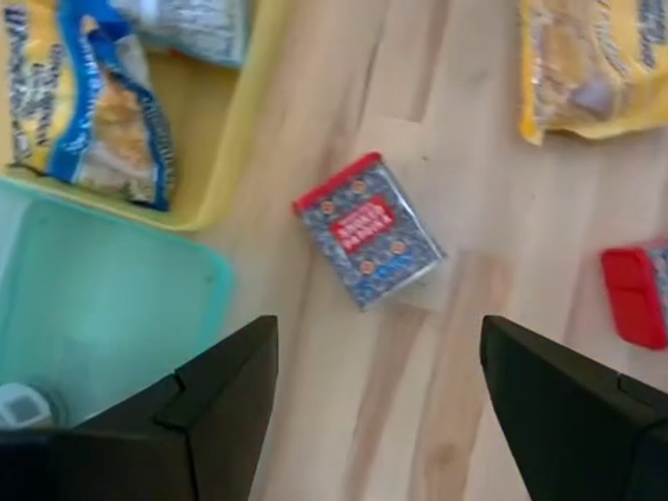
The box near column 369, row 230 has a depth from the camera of 28.0 centimeters.
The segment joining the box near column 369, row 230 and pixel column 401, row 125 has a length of 9.3 centimeters.
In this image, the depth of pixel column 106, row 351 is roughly 33.1 centimeters.
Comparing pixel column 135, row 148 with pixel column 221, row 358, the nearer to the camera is pixel column 221, row 358.
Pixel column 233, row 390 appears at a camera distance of 7.4 centimeters.
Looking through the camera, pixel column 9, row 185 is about 32.2 centimeters away.
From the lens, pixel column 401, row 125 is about 32.4 centimeters away.
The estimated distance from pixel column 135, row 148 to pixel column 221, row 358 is 25.0 centimeters.
